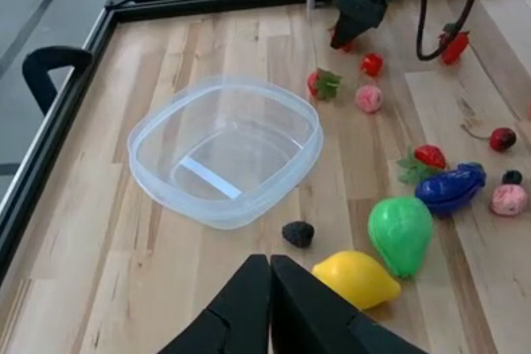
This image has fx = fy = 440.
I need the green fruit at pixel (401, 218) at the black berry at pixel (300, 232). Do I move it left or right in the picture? left
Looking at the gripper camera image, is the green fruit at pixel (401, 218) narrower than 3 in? Yes
